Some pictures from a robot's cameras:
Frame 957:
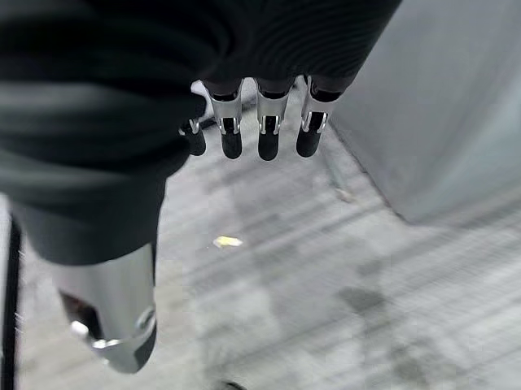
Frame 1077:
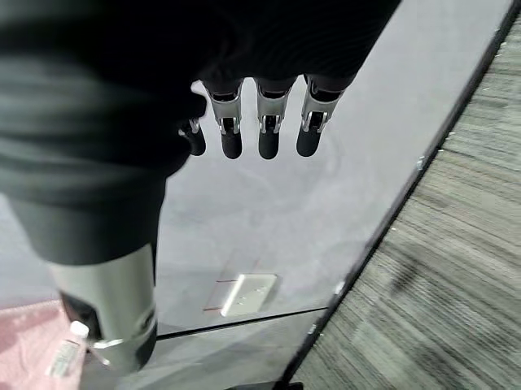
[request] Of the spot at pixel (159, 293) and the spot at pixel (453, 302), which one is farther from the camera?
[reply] spot at pixel (453, 302)
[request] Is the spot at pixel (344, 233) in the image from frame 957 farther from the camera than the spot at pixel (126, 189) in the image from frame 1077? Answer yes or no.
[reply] yes
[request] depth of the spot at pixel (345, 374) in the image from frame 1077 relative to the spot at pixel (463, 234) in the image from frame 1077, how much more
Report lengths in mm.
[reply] 106
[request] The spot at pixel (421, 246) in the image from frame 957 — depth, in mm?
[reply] 603
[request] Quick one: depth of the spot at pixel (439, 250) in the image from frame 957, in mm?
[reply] 588
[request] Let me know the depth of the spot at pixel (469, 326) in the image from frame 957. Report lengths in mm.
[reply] 510
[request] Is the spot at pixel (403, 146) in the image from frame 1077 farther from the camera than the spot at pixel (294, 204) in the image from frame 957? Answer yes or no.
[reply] no
